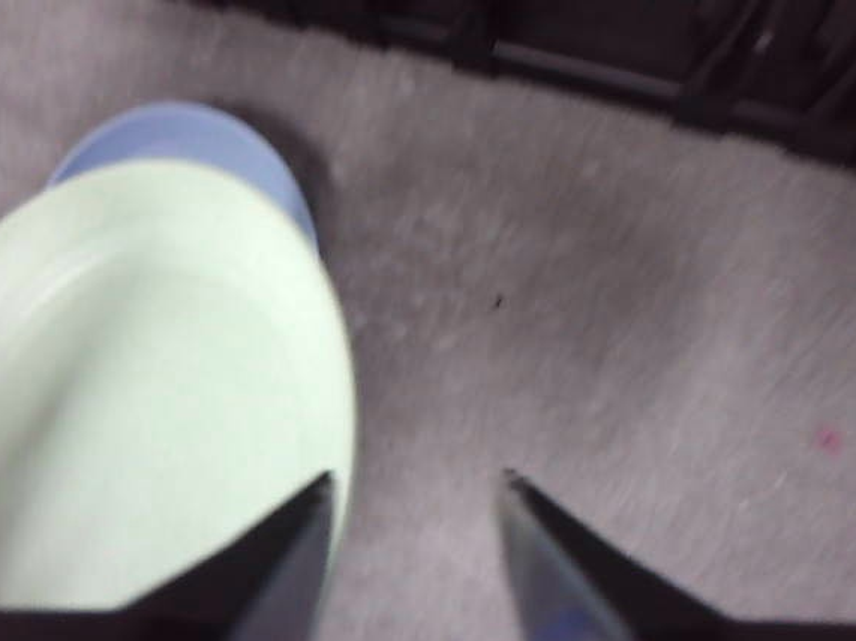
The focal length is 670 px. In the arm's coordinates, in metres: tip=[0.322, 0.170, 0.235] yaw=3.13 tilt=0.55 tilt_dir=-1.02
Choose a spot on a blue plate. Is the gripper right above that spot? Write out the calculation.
Blue plate: at (177, 131)
Spot straight below the gripper: (562, 456)
Offset right in the image ≈ -0.207 m
Offset up in the image ≈ 0.175 m
Image right, in the arm's axes = (cos(yaw), sin(yaw)) = (cos(3.13), sin(3.13)) = (-1.000, 0.012)
Image up, in the arm's axes = (-sin(yaw), cos(yaw)) = (-0.012, -1.000)
Move = offset right × image right + offset up × image up = -0.207 × (-1.000, 0.012) + 0.175 × (-0.012, -1.000) = (0.205, -0.177) m
Goal = tip + move = (0.322, 0.170) + (0.205, -0.177) = (0.527, -0.007) m
Length of the move = √(0.205² + (-0.177)²) = 0.271 m
Lined up (within 0.02 m)? 0.271 ≥ 0.02, so no
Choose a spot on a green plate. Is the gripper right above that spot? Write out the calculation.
Green plate: at (147, 385)
Spot straight below the gripper: (562, 456)
Offset right in the image ≈ -0.134 m
Offset up in the image ≈ 0.028 m
Image right, in the arm's axes = (cos(yaw), sin(yaw)) = (cos(3.13), sin(3.13)) = (-1.000, 0.012)
Image up, in the arm's axes = (-sin(yaw), cos(yaw)) = (-0.012, -1.000)
Move = offset right × image right + offset up × image up = -0.134 × (-1.000, 0.012) + 0.028 × (-0.012, -1.000) = (0.134, -0.030) m
Goal = tip + move = (0.322, 0.170) + (0.134, -0.030) = (0.456, 0.140) m
Length of the move = √(0.134² + (-0.030)²) = 0.137 m
Lined up (within 0.02 m)? 0.137 ≥ 0.02, so no
